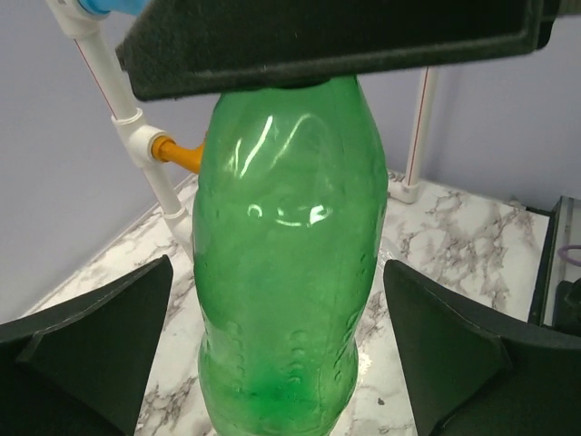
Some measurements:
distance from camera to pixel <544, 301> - 21.1 inches
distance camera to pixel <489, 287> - 22.3 inches
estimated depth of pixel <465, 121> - 26.6 inches
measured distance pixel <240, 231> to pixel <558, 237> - 27.8 inches
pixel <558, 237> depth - 24.3 inches
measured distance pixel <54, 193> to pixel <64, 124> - 4.6 inches
